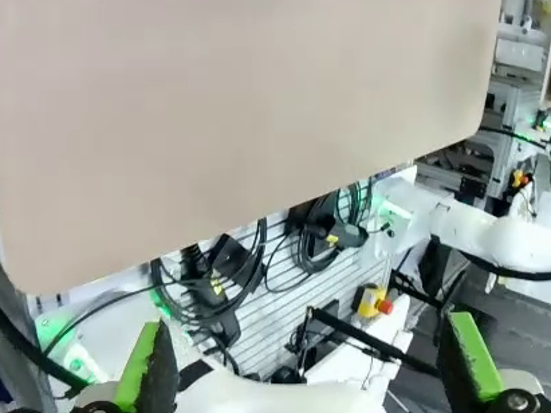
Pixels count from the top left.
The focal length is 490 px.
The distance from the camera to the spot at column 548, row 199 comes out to 2.56 metres.
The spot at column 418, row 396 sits 3.16 metres from the camera.
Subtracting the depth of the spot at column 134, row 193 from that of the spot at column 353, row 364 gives 0.88 metres.
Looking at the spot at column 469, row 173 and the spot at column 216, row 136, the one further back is the spot at column 469, row 173.
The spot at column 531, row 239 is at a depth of 0.95 metres.
